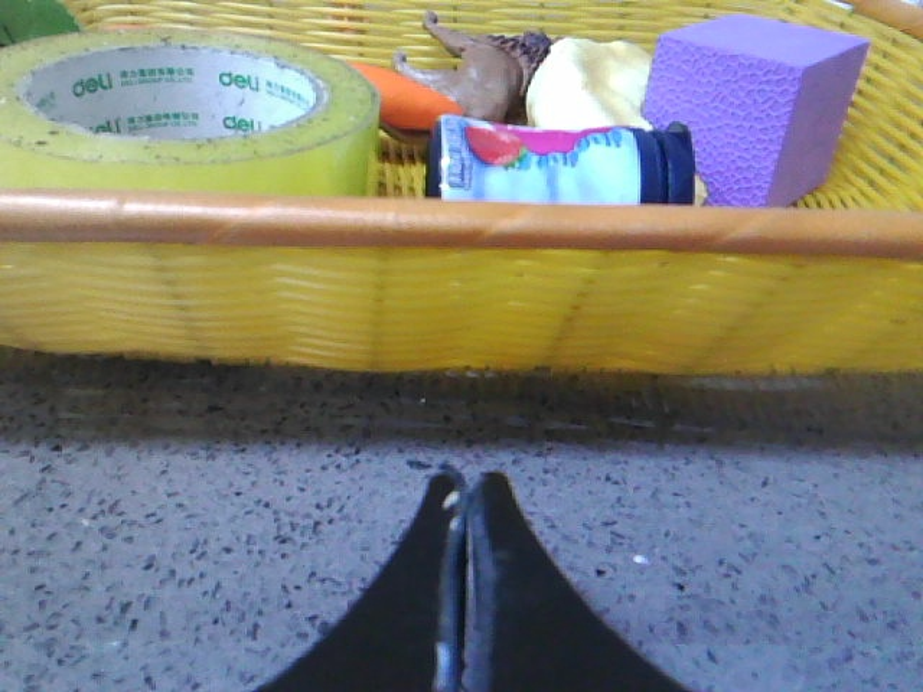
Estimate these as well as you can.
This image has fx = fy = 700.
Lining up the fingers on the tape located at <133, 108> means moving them 109 mm to the left and 57 mm up.
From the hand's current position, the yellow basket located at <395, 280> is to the left.
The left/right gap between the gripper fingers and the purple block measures 106 mm to the right.
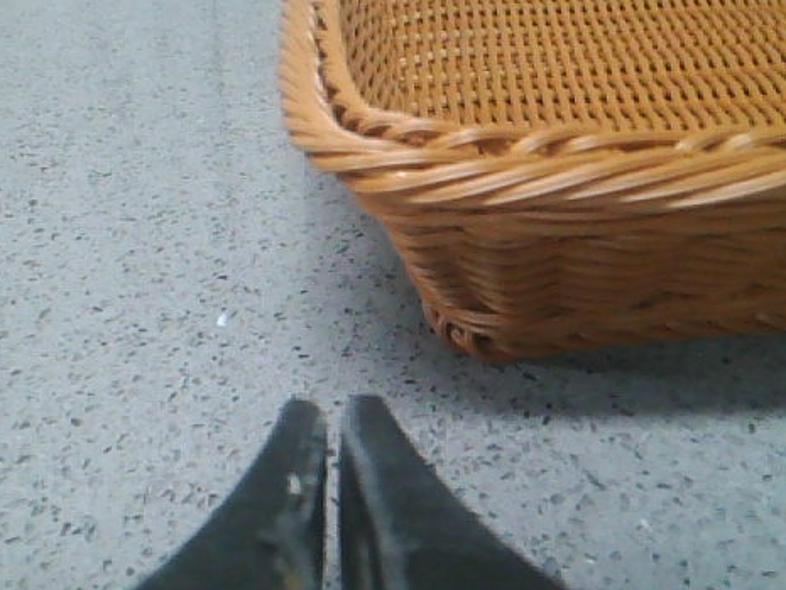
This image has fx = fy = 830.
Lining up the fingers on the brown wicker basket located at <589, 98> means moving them 93 mm to the right and 23 mm up.
